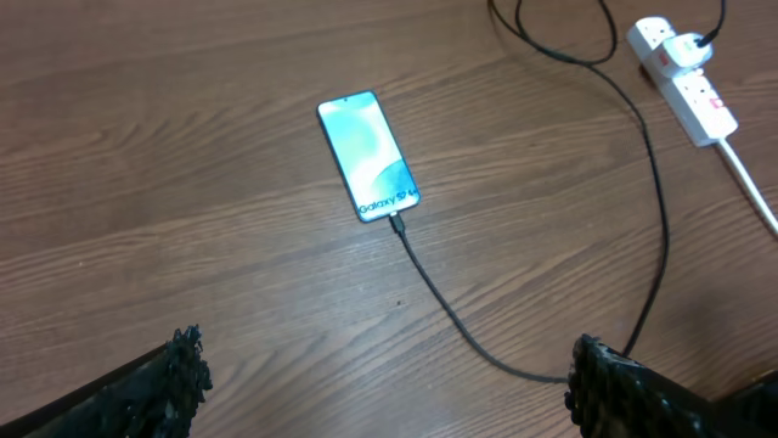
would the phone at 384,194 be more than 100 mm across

no

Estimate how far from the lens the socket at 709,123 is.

About 535 mm.

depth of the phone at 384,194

Somewhere near 448 mm.

